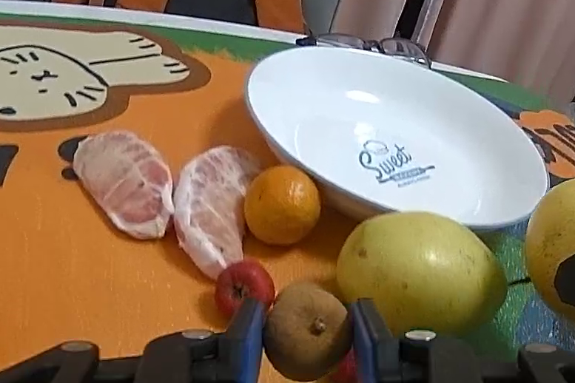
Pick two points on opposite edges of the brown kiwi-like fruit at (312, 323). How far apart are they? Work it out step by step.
Real span ≈ 2.3 cm
Endpoints: (275, 367), (335, 297)
Apparent span = √((335 - 275)² + (367 - 297)²) = 92 px
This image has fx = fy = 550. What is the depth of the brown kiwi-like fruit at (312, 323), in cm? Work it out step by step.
Depth = focal length · real span / apparent span = 550 · 2.3 / 92 = 13.8 cm
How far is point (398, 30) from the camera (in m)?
1.807
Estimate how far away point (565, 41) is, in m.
1.863
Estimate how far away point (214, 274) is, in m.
0.248
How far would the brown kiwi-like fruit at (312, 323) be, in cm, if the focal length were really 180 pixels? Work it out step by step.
Depth = focal length · real span / apparent span = 180 · 2.3 / 92 = 4.5 cm
